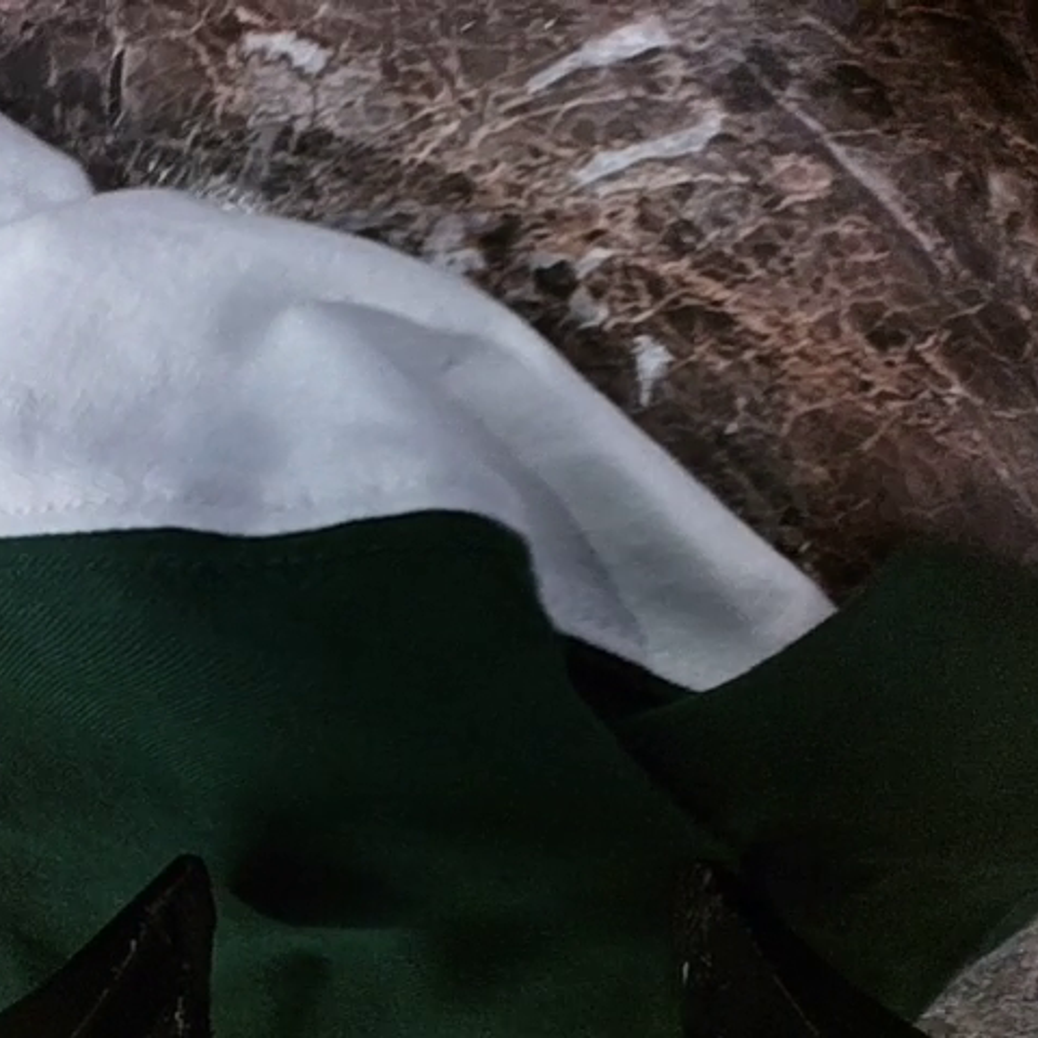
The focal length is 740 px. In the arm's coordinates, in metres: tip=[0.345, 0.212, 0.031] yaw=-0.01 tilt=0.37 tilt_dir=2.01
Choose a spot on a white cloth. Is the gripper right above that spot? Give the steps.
White cloth: at (11, 355)
Spot straight below the gripper: (446, 888)
Gap right in the image ≈ -0.053 m
Gap up in the image ≈ 0.074 m
Image right, in the arm's axes = (cos(yaw), sin(yaw)) = (cos(-0.01), sin(-0.01)) = (1.000, -0.010)
Image up, in the arm's axes = (-sin(yaw), cos(yaw)) = (0.010, 1.000)
Move = gap right * image right + gap up * image up = -0.053 * (1.000, -0.010) + 0.074 * (0.010, 1.000) = (-0.052, 0.075) m
New position = tip + move = (0.345, 0.212) + (-0.052, 0.075) = (0.293, 0.287) m
Distance to move = sqrt((-0.052)^2 + 0.075^2) = 0.091 m
Lined up (within 0.02 m)? 0.091 >= 0.02, so no
